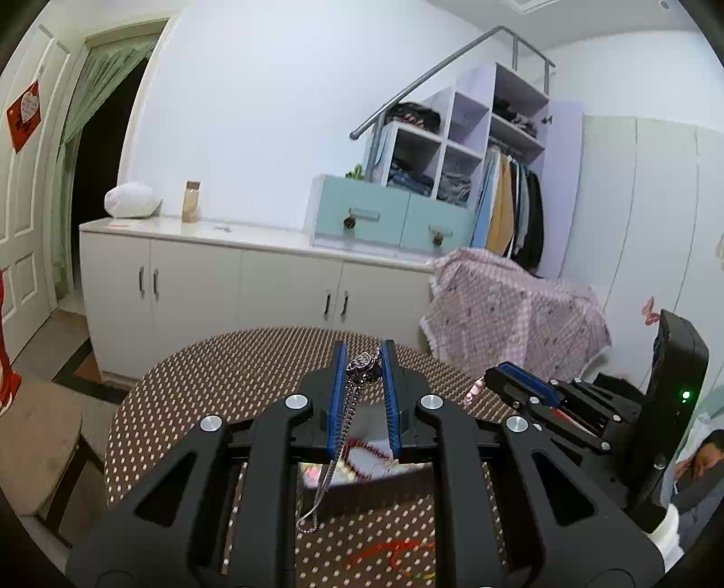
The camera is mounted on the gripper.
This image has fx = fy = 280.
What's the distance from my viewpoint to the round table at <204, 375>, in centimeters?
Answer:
32.7 cm
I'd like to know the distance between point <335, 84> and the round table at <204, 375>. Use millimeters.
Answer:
1461 mm
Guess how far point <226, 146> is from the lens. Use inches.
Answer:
45.7 in
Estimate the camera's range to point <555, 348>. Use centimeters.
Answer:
86.9 cm
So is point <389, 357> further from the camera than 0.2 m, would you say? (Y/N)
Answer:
N
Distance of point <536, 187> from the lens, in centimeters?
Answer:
124.5 cm
